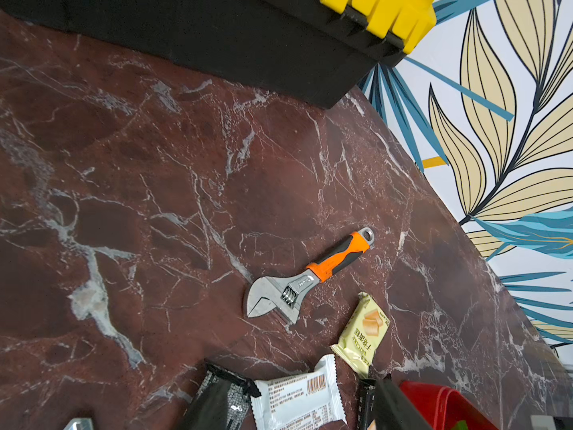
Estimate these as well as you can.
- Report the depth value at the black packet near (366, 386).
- I'd estimate 28.7 cm.
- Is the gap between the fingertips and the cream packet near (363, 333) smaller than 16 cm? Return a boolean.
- False
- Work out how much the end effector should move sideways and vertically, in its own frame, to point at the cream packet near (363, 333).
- Shift 7.2 cm to the right and 13.6 cm down.
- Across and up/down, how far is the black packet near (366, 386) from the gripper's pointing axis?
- The sideways and vertical offset from the gripper's axis to the black packet near (366, 386) is 7.1 cm to the right and 17.2 cm down.
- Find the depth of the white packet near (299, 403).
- About 23.9 cm.
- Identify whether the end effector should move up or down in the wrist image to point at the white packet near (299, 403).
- That's a move down.
